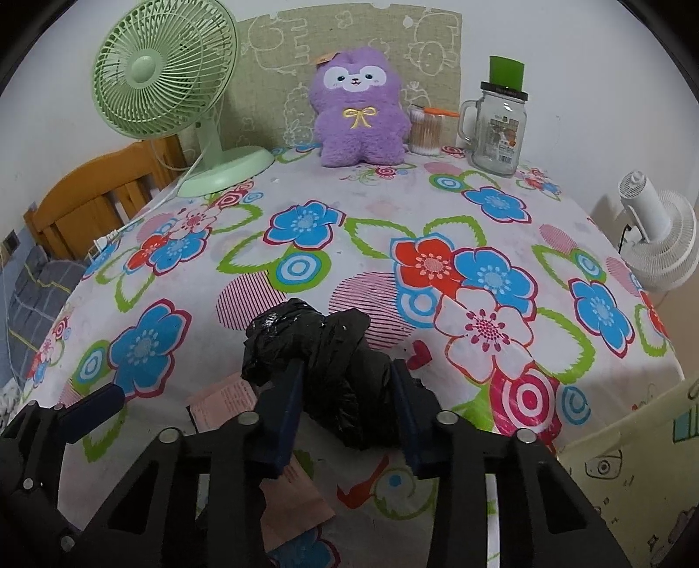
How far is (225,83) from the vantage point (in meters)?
0.222

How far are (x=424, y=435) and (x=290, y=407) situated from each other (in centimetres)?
4.6

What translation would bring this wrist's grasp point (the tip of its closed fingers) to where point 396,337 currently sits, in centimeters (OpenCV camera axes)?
(2.8, -1.4, 2.9)

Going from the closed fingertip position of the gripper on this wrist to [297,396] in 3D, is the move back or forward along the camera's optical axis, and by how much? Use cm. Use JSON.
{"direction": "back", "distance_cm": 3.2}

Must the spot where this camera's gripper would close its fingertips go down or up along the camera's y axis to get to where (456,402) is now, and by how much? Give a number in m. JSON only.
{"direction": "down", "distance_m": 0.018}

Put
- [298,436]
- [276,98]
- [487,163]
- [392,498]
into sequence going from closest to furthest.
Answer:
[392,498] < [298,436] < [487,163] < [276,98]

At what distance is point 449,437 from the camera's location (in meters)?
0.068

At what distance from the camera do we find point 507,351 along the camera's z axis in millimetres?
144

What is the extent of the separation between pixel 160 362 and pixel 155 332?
0.104 feet

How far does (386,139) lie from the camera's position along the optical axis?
1.040ft

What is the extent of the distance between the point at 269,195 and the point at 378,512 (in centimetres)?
32.5

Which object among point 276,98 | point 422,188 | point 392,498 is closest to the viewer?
point 392,498

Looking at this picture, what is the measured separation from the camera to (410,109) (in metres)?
0.340

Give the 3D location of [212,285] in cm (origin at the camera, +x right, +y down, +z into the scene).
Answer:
(-10.9, -1.1, 19.9)

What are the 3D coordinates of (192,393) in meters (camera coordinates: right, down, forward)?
(-0.094, 0.057, 0.137)

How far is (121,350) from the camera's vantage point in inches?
6.21

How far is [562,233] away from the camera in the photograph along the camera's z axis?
0.228 m

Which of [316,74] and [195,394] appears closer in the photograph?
[195,394]

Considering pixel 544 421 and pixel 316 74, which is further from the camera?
pixel 316 74

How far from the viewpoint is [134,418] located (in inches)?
4.81

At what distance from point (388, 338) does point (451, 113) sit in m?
0.347

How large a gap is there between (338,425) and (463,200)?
267mm

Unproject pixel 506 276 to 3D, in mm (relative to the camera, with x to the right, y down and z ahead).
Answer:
(127, -18, 187)

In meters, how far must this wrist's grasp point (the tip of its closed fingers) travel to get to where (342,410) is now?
0.024

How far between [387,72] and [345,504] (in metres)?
0.479

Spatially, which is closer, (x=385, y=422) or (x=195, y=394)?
(x=385, y=422)

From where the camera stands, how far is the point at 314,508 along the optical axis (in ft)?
0.303
